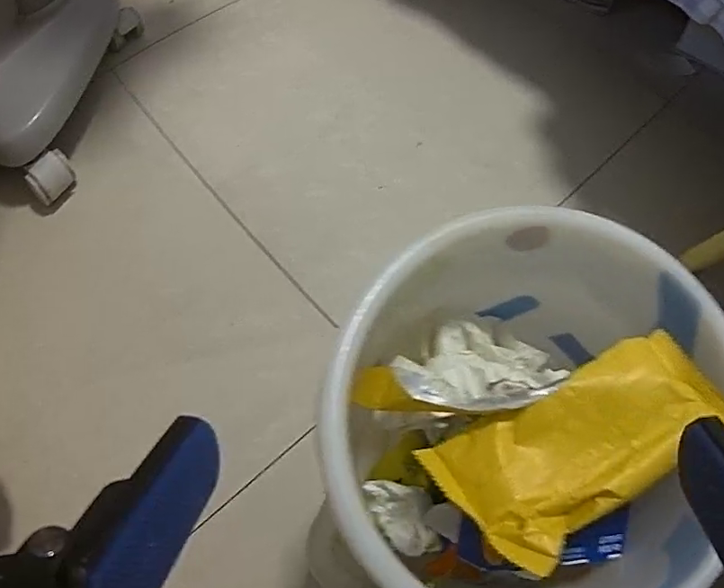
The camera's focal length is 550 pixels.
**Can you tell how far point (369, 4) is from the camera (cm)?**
77 centimeters

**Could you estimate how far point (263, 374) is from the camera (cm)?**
52 centimeters

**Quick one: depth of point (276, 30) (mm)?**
741 millimeters

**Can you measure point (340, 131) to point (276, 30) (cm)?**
23 centimeters

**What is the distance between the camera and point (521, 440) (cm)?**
21 centimeters

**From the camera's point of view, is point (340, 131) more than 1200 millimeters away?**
nope

